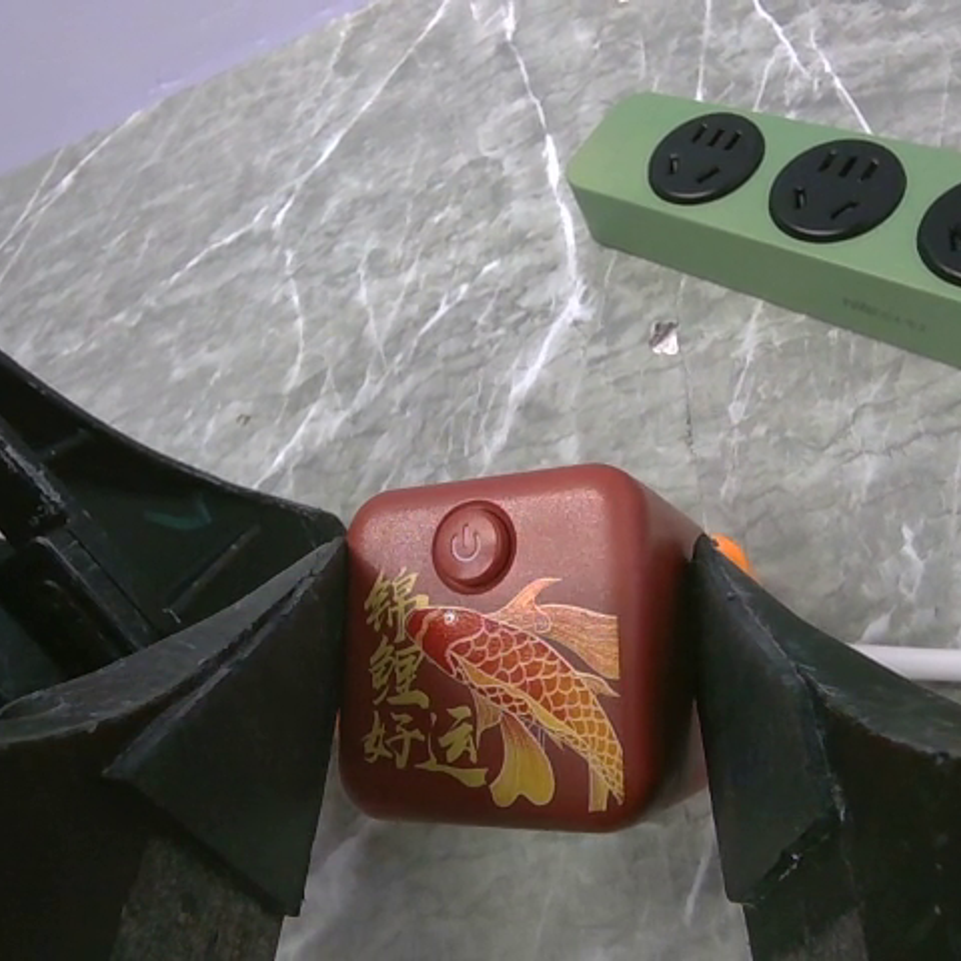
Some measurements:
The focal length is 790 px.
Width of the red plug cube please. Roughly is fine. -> 6 centimetres
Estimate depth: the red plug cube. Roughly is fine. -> 12 centimetres
